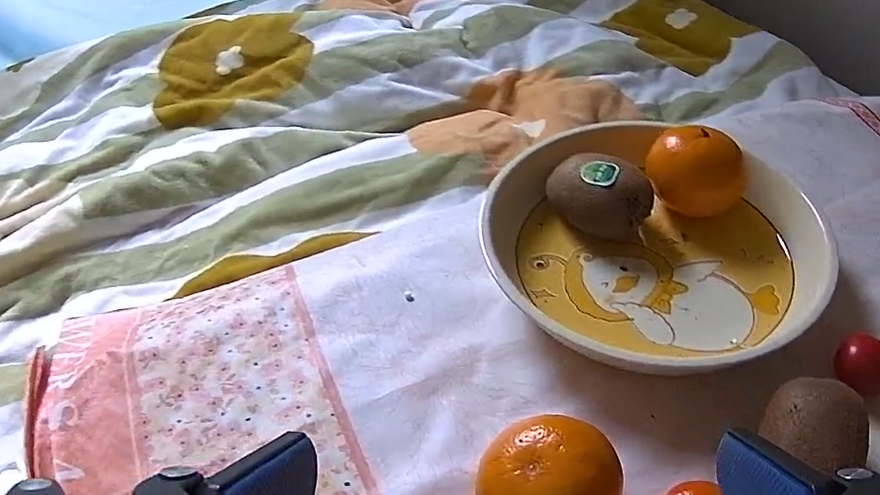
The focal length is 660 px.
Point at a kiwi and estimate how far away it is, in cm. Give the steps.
Position in the image: (604, 196)
Edges: (555, 168), (644, 218)
Span in the image = √((644 - 555)² + (218 - 168)²) = 102 px
Physical span ≈ 6.0 cm
Depth = focal length · physical span / span in the image = 660 · 6.0 / 102 = 38.8 cm
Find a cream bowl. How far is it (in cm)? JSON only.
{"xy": [516, 188], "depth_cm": 39.0}
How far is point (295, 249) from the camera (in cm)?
65.3
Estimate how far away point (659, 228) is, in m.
0.391
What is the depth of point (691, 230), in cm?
38.9
